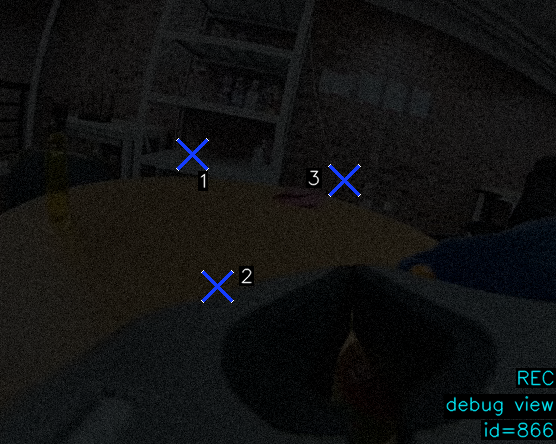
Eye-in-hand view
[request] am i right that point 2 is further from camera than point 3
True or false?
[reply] false
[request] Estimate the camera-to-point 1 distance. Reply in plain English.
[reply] The distance between the lens and point 1 is 6.1 feet.
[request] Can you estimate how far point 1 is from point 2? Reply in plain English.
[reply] The vector from point 2 to point 1 has a length of 5.8 feet.
